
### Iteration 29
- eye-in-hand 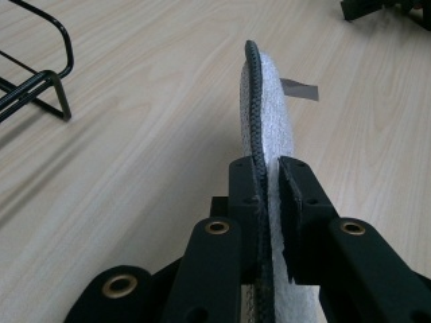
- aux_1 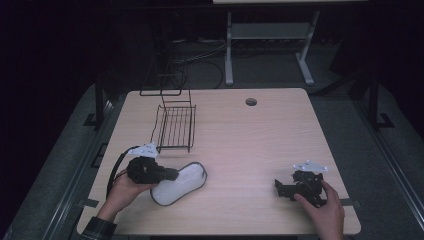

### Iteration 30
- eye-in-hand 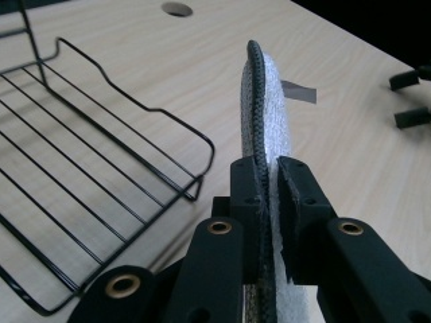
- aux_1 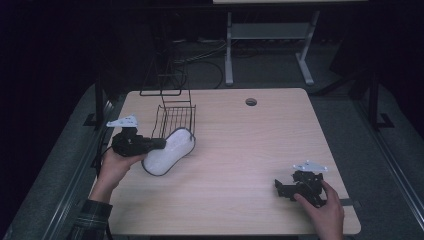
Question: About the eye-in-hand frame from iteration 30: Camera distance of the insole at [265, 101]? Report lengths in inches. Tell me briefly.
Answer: Looks like 5 inches.

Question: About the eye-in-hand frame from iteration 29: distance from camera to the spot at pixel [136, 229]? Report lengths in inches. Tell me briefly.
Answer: The spot at pixel [136, 229] sits about 7 inches away.

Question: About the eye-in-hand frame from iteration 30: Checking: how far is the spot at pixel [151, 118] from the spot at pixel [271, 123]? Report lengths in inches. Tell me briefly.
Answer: It comes to 8 inches.

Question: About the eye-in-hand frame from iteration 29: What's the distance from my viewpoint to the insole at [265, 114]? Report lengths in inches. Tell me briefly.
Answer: Roughly 5 inches.

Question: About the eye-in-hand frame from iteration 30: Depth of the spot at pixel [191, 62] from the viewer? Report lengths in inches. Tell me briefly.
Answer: Roughly 15 inches from the viewpoint.

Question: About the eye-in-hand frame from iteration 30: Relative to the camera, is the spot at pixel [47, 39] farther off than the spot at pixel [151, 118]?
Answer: Yes

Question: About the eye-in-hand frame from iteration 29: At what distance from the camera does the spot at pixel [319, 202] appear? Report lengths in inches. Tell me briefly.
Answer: 3 inches from the camera.

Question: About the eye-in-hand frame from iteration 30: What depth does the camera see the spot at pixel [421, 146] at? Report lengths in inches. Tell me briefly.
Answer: Estimated at 15 inches.

